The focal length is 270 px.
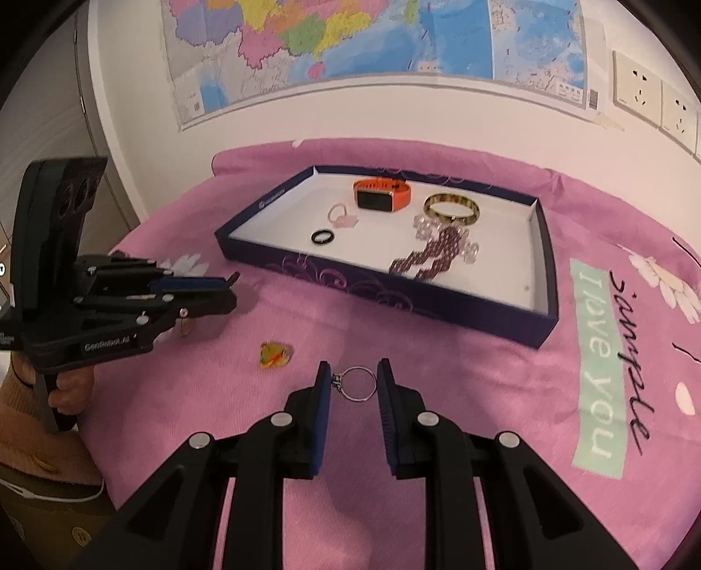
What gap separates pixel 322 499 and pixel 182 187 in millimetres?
1008

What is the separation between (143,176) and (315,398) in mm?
1363

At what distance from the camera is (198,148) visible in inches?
22.64

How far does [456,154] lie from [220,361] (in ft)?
1.244

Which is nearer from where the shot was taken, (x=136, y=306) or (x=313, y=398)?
(x=313, y=398)

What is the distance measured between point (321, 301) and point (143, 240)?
378 mm

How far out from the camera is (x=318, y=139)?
413mm

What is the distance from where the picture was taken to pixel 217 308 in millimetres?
161

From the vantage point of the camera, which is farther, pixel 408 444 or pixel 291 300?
pixel 291 300

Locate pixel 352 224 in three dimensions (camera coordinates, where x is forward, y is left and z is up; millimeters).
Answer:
(264, 0, 80)

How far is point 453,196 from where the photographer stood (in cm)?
28.0

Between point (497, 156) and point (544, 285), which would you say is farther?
point (497, 156)

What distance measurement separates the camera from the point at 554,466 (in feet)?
0.309

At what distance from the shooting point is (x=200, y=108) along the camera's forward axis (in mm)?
468

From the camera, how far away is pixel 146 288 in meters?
0.154

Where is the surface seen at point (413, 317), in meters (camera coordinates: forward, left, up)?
(0.180, -0.042, -0.010)

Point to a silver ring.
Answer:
[358, 383]

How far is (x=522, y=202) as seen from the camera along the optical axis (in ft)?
0.793
